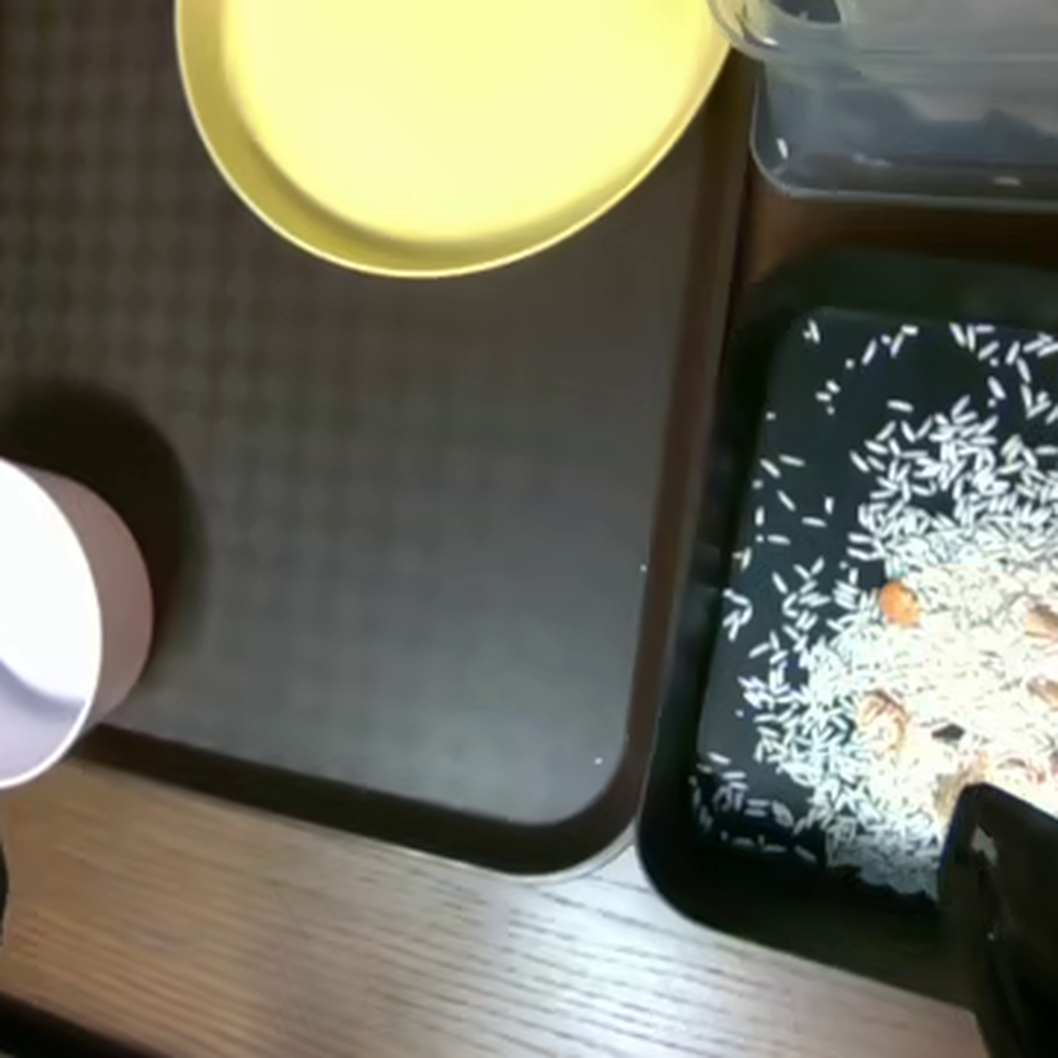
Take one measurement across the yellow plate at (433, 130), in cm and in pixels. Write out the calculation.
True size: about 15.4 cm
Edges: (204, 138), (677, 138)
Size in pixels = 677 - 204 = 473 px
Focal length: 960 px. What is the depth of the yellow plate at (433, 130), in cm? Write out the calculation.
Distance from the camera = focal length * true size / size in pixels = 960 * 15.4 / 473 = 31.3 cm
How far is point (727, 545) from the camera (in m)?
0.289
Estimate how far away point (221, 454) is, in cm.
34.5
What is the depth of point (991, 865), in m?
0.087
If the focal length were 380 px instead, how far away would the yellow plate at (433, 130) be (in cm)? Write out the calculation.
Distance from the camera = focal length * true size / size in pixels = 380 * 15.4 / 473 = 12.4 cm
